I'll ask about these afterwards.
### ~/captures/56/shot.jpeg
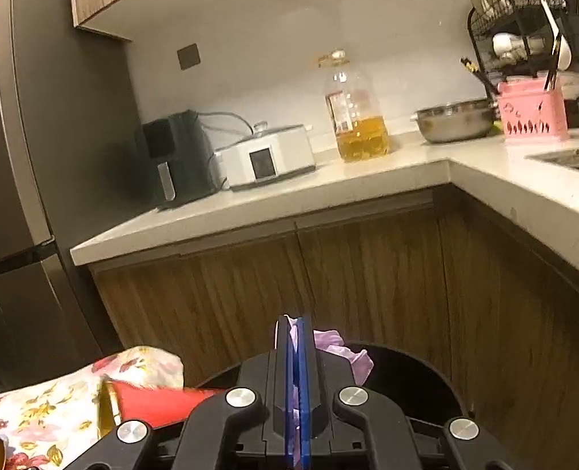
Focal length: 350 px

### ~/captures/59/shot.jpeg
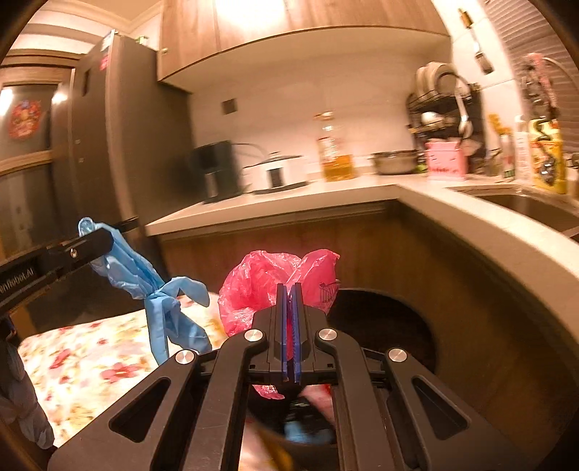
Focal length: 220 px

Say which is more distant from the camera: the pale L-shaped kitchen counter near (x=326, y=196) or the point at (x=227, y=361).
pale L-shaped kitchen counter near (x=326, y=196)
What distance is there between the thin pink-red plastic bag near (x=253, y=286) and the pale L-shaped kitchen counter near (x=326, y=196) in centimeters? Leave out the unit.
60.2
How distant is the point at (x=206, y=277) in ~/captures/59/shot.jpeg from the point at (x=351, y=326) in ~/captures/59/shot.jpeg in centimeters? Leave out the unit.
73.2
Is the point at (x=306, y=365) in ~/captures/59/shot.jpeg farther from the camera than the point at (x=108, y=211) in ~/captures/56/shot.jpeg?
no
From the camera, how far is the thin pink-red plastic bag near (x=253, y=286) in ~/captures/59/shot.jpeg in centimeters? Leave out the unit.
14.3
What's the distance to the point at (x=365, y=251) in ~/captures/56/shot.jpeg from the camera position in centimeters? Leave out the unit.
74.7
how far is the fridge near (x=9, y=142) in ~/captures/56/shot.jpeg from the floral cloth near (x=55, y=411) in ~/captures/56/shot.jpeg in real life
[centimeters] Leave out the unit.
70.9
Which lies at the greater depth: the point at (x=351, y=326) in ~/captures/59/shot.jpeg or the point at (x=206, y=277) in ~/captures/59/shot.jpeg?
point at (x=206, y=277) in ~/captures/59/shot.jpeg
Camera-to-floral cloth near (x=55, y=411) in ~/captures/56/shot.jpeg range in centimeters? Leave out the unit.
40.1
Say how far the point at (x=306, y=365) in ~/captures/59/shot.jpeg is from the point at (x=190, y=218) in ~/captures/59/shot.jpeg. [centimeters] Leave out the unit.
83.3
